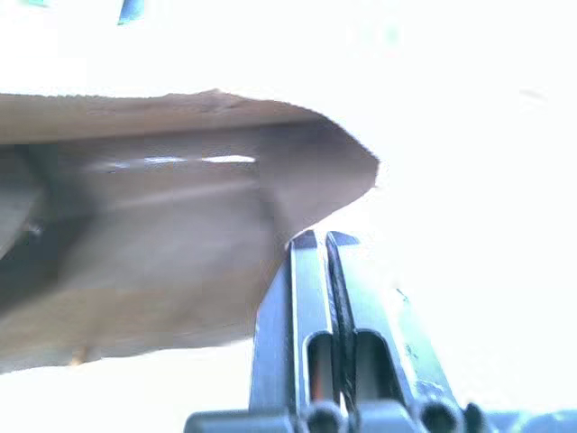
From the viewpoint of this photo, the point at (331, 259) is 80 millimetres away.
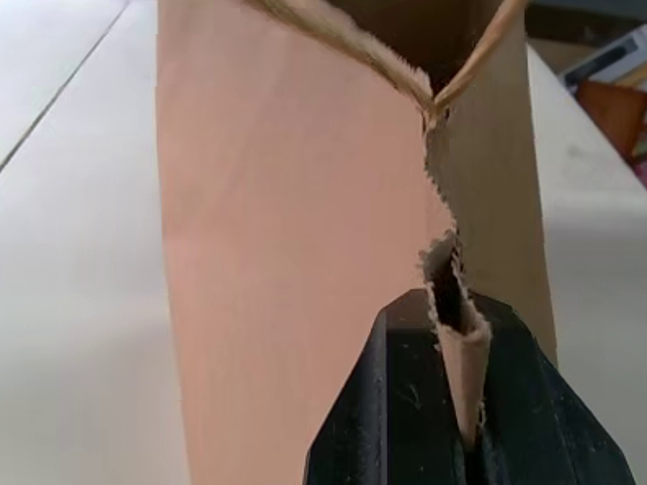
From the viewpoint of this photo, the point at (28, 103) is 412 millimetres away.
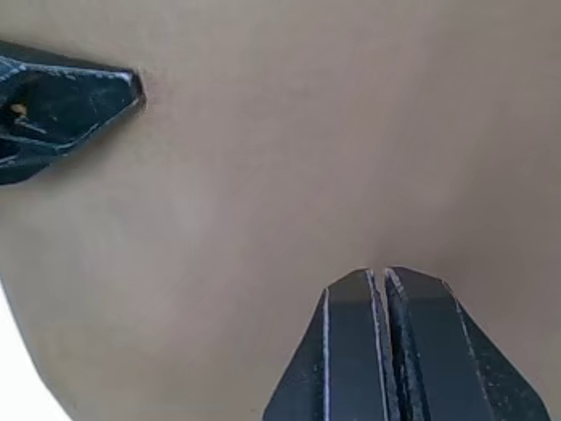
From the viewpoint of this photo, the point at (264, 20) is 102 millimetres away.
